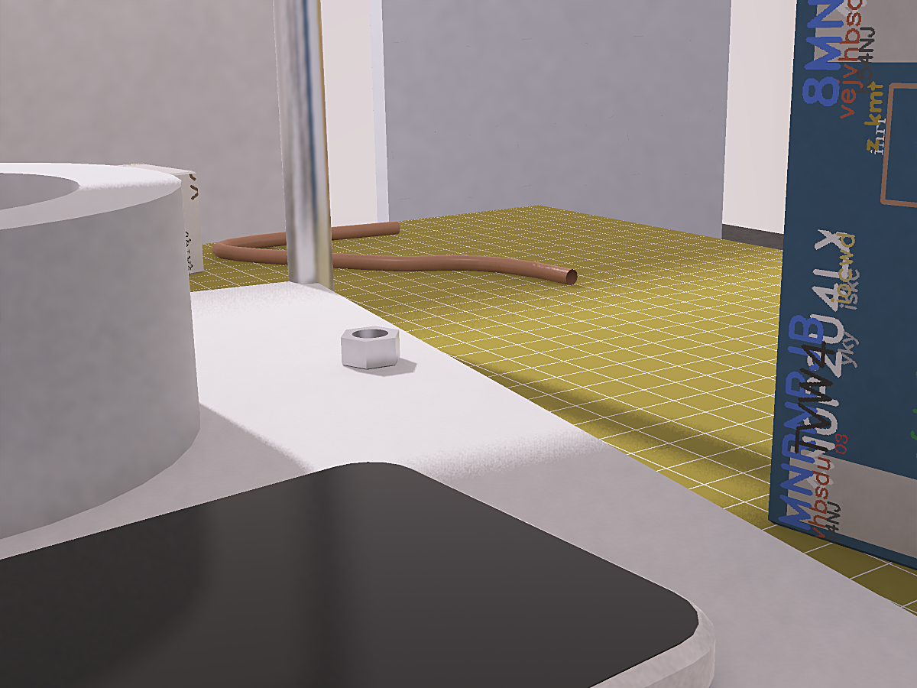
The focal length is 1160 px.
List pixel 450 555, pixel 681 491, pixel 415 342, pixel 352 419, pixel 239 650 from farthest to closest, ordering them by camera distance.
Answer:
1. pixel 415 342
2. pixel 352 419
3. pixel 681 491
4. pixel 450 555
5. pixel 239 650

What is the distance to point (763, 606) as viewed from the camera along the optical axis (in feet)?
0.513

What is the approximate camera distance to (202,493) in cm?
19.8

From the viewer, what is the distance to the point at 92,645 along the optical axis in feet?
0.437

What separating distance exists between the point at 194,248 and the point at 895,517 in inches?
12.41

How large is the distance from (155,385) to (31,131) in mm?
580

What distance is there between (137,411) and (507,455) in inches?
2.60

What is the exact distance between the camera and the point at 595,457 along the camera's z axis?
0.212 m

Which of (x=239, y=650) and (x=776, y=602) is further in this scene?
(x=776, y=602)

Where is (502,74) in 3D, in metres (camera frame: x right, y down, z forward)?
(0.057, -0.352, 1.522)

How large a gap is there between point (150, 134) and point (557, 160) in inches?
35.68

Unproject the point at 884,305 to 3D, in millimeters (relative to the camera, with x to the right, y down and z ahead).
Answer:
(70, -6, 191)

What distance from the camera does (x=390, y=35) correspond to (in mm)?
1421

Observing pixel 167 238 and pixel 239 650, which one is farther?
pixel 167 238

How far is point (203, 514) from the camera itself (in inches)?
6.65

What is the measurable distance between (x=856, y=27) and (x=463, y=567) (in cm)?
10.7

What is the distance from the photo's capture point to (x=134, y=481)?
0.201 metres

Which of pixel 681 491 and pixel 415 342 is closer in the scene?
pixel 681 491

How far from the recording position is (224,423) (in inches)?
9.22

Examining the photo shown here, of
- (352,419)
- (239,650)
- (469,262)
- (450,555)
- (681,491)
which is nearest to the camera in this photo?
(239,650)

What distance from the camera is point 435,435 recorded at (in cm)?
22.5

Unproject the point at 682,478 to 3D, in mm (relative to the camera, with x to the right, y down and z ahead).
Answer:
(46, 28, 239)

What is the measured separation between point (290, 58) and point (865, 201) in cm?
20.4
